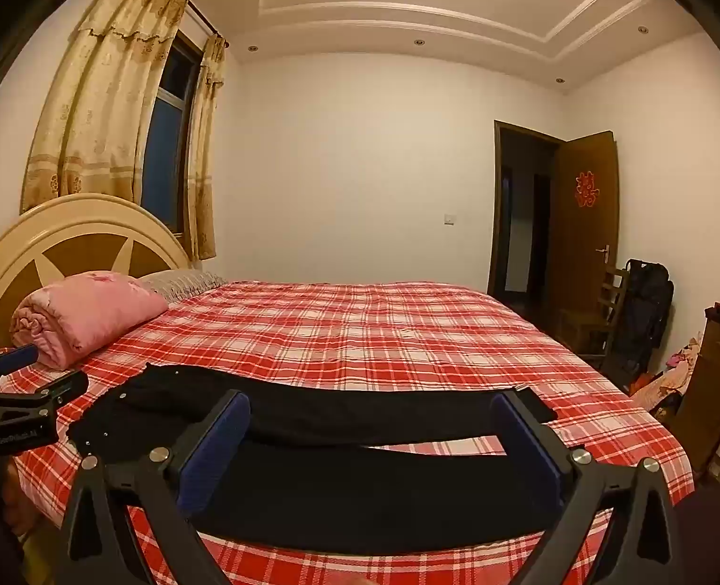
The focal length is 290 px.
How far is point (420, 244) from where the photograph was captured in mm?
2443

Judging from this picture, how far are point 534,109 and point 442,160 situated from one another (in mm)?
1248

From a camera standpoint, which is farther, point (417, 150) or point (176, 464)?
point (417, 150)

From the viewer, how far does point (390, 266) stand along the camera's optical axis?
2.476 m

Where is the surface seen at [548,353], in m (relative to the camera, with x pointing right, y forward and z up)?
(0.559, 0.718, -0.176)

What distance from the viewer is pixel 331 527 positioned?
0.249 m

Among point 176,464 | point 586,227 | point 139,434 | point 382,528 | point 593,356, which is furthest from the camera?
point 586,227

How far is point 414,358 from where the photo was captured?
0.706 m

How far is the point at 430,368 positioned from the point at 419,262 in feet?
6.242

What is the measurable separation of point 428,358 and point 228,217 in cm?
228.5

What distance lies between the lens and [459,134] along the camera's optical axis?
7.263 feet

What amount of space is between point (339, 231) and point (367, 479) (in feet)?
7.281

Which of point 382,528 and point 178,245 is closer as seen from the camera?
point 382,528

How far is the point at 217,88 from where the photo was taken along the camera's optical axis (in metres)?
1.634

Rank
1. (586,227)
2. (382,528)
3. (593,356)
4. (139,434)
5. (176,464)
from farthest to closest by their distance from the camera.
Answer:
(586,227)
(593,356)
(139,434)
(382,528)
(176,464)

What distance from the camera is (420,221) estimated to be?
2402 millimetres

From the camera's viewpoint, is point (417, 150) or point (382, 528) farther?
point (417, 150)

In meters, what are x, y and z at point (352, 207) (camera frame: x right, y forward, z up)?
(-0.066, 2.365, 0.714)

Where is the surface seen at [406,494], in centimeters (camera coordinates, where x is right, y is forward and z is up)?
(5.8, 29.9, -25.5)

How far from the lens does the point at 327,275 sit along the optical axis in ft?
8.132

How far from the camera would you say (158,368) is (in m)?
0.548

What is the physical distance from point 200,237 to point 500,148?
2634 millimetres

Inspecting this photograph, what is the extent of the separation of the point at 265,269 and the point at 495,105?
2.647m
